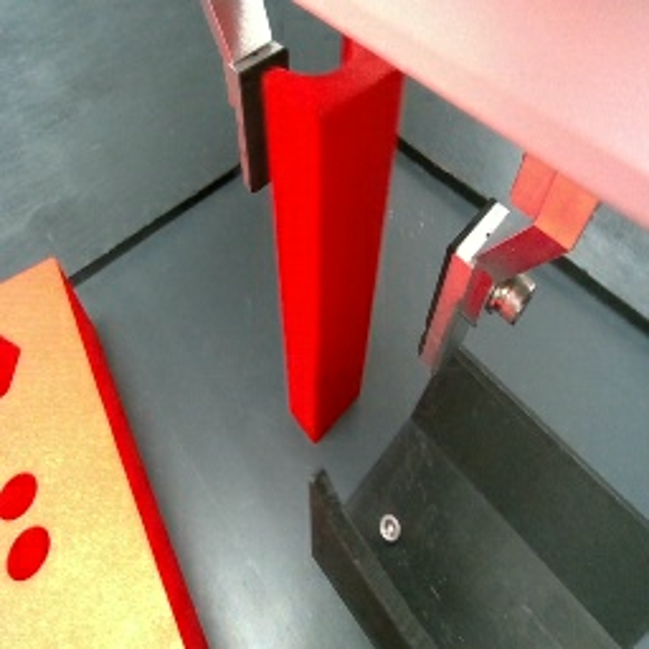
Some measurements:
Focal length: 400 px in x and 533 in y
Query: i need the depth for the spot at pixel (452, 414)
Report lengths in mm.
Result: 208 mm
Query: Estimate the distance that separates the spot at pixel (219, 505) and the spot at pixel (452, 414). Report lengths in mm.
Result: 127 mm
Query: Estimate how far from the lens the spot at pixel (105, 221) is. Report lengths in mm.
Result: 278 mm
